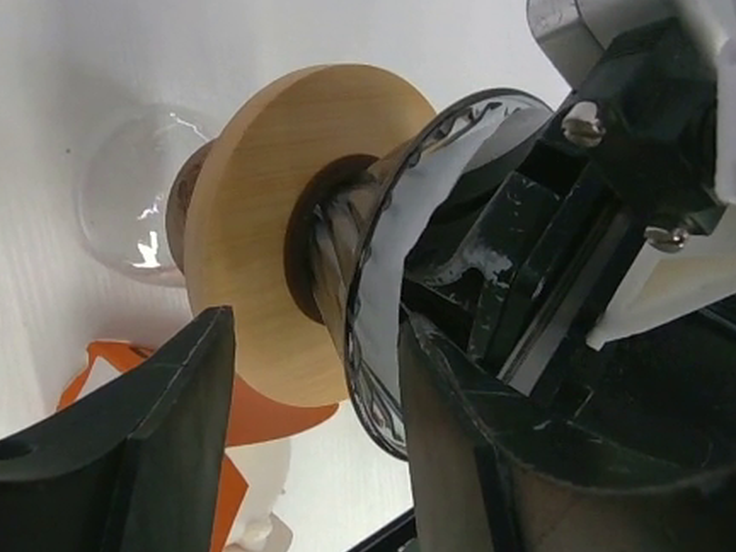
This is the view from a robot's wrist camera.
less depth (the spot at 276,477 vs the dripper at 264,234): the dripper at 264,234
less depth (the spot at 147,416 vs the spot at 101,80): the spot at 147,416
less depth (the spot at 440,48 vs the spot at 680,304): the spot at 680,304
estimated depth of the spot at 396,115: 9 in
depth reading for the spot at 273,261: 8 in
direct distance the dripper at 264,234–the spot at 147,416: 5 in
